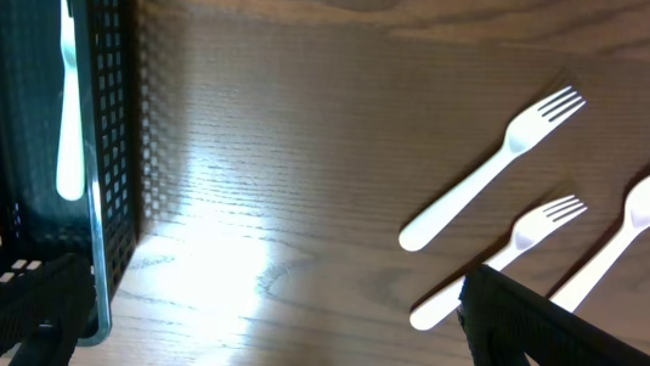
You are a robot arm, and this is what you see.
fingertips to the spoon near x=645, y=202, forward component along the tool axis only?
17.6 cm
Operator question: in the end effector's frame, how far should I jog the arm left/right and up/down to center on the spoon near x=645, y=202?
right by 27.5 cm; down by 8.7 cm
